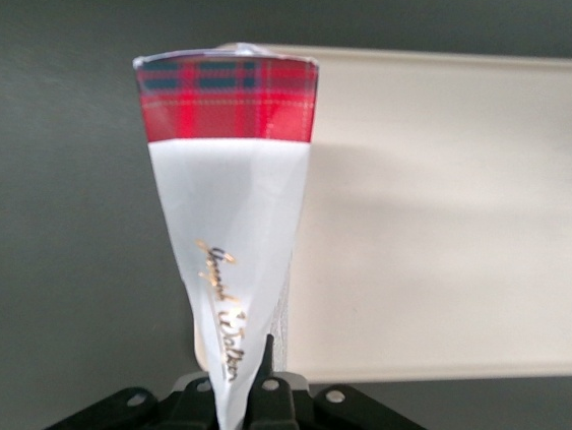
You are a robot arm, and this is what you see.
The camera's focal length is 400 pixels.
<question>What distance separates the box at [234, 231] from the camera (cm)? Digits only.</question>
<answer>9.9</answer>
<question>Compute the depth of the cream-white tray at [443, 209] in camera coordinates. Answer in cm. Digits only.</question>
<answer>32.8</answer>
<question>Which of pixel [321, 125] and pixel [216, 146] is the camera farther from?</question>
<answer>pixel [321, 125]</answer>
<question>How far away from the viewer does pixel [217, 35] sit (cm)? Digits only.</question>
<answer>28.7</answer>
